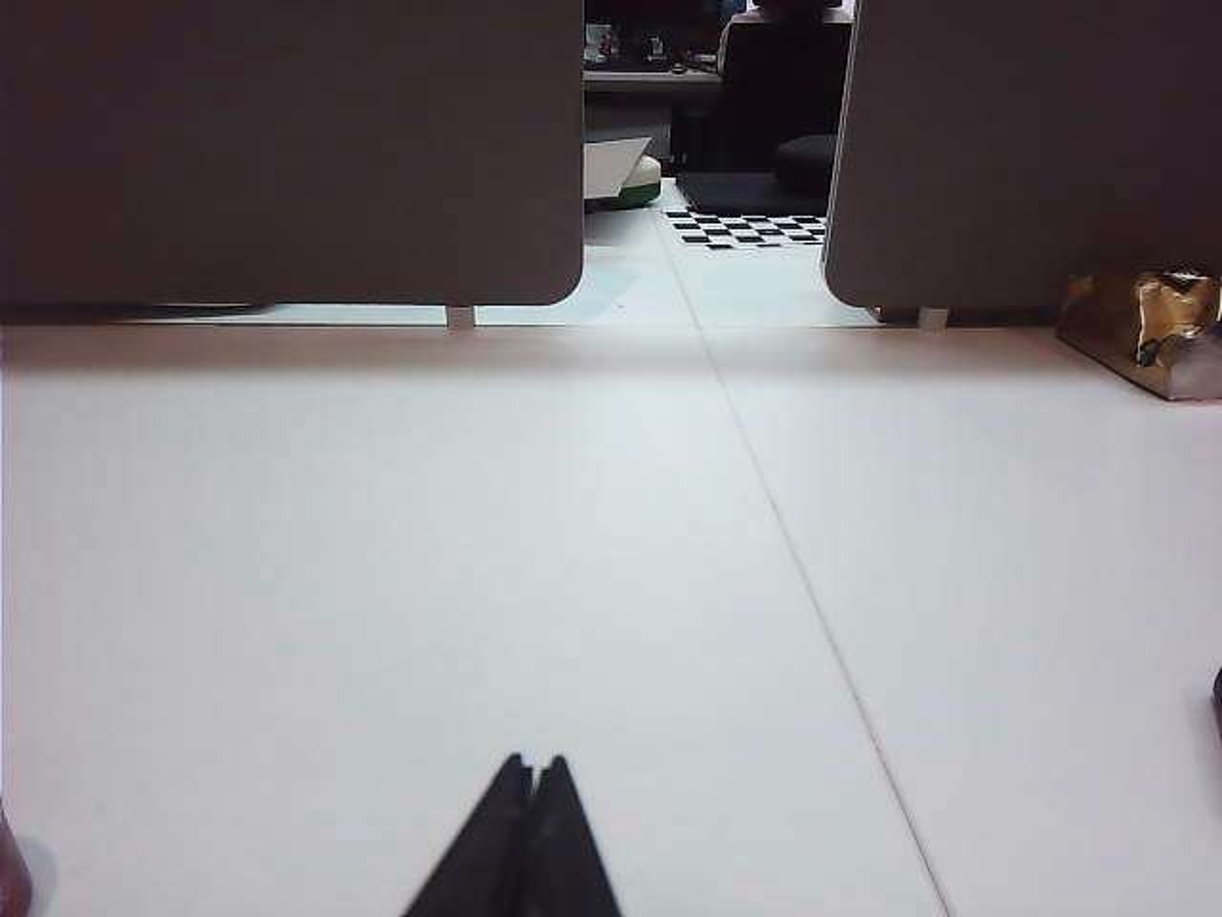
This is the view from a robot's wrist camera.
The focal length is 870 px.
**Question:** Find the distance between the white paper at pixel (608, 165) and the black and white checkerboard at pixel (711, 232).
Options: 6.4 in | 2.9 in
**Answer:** 6.4 in

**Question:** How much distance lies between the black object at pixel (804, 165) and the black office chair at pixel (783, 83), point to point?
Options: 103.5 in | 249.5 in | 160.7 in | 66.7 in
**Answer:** 66.7 in

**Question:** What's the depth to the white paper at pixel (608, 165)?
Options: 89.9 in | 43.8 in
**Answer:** 43.8 in

